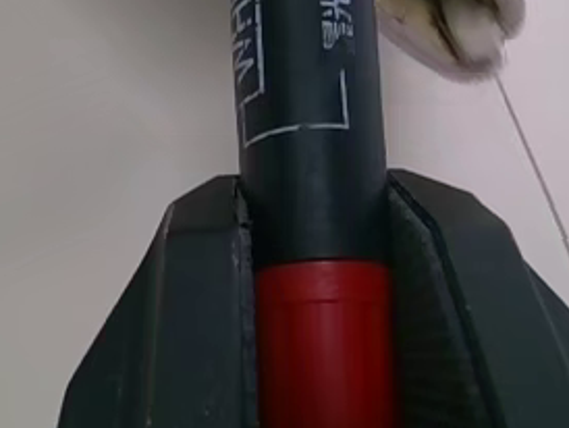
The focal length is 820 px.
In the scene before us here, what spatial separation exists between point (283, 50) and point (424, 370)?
1.51 inches

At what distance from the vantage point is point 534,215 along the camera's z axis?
0.266m

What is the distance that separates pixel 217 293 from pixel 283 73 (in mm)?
31

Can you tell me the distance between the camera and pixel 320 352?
83mm

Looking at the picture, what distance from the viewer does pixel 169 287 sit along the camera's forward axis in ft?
0.234

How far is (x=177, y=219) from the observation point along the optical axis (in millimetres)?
83

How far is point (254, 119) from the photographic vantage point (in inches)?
3.68

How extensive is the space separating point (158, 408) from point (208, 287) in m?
0.013

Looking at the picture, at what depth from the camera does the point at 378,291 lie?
8.6 cm

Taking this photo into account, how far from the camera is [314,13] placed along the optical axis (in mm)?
93

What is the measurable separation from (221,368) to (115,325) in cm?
1.2

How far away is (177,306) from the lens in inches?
2.73

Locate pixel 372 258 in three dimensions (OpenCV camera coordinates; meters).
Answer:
(0.009, 0.005, 0.087)

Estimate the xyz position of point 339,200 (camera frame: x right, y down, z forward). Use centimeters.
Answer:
(0.6, -0.2, 8.8)

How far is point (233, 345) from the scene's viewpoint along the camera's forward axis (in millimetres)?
65

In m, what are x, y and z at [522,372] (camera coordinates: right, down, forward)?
(0.018, 0.012, 0.065)
